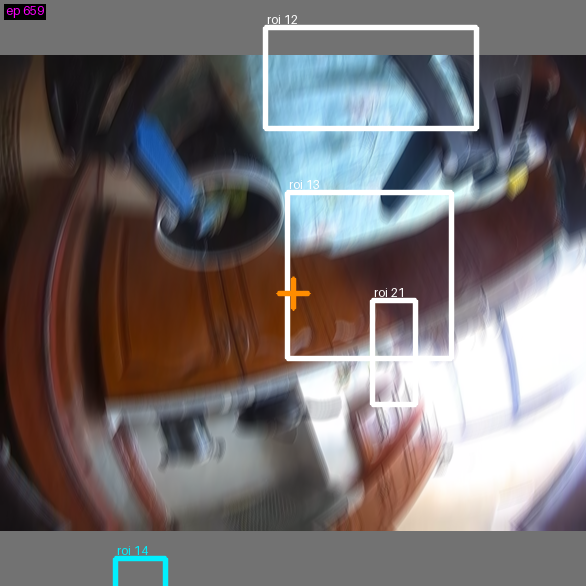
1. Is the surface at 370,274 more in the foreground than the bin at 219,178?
Nope.
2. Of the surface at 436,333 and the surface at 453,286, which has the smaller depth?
The surface at 453,286.
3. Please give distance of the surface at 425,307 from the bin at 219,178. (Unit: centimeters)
165 cm.
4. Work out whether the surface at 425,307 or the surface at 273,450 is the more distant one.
The surface at 425,307.
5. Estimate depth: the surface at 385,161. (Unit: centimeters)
32 cm.
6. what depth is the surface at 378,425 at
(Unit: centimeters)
129 cm.
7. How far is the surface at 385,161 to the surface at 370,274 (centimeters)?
136 cm.
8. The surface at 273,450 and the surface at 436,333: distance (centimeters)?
159 cm.
